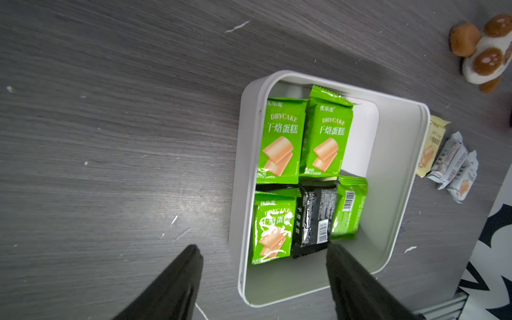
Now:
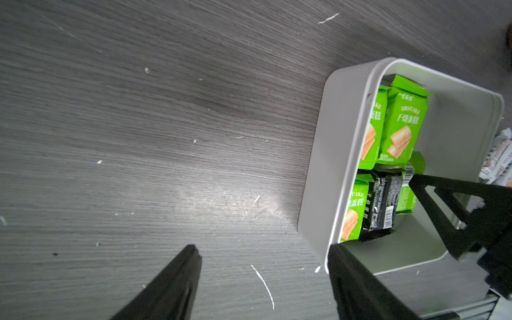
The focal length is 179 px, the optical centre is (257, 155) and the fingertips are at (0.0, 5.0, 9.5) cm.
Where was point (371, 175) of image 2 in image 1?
[300, 190]
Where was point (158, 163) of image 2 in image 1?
[40, 190]
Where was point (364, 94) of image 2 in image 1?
[256, 110]
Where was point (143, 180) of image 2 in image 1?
[24, 208]
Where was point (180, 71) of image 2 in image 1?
[54, 88]
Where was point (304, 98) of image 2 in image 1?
[218, 112]
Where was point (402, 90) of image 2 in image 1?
[322, 101]
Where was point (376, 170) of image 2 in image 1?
[302, 185]
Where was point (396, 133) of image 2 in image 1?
[320, 146]
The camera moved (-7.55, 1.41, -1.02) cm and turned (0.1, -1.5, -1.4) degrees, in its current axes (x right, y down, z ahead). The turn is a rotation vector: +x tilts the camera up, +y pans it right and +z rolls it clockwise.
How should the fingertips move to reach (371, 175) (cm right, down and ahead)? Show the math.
Match in image 1: (300, 190)
Lens distortion: small
Corrected for the turn = (300, 190) rotated by (-0.1, 1.5, 1.4) degrees = (304, 192)
Disparity in x = 304 - 371 = -67 px
Pixels from centre = 304 - 257 = 47 px
Depth = (focal length · move right - pixels from centre · move ahead) / disparity = (179 · (-7.55) - 47 · (-1.02)) / (-67) = (-1351.45 - (-47.94)) / (-67) = -1303.51 / (-67) = 19.5 cm
Right of the camera ≈ 12.4 cm
Down from the camera ≈ 2.0 cm
Offset = (right, down, depth) - fingertips = (12.4, 2.0, 19.5) - (0.0, 5.0, 9.5) = (12.4, -3.0, 10.0) cm
Between the fingers? no
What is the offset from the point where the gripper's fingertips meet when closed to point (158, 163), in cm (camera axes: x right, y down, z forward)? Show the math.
Match in image 1: (40, 190)
Lens distortion: small
Corrected for the turn = (40, 190) rotated by (-0.1, 1.5, 1.4) degrees = (50, 184)
Disparity in x = 50 - 158 = -108 px
Pixels from centre = 50 - 257 = -207 px
Depth = (focal length · move right - pixels from centre · move ahead) / disparity = (179 · (-7.55) - (-207) · (-1.02)) / (-108) = (-1351.45 - 211.14) / (-108) = -1562.59 / (-108) = 14.5 cm
Right of the camera = (x - centre x) · depth / focal length = (158 - 257) · 14.5 / 179 = -8.0 cm
Down from the camera = (y - centre y) · depth / focal length = (163 - 155) · 14.5 / 179 = 0.6 cm
Offset = (right, down, depth) - fingertips = (-8.0, 0.6, 14.5) - (0.0, 5.0, 9.5) = (-8.0, -4.4, 5.0) cm
Between the fingers? no
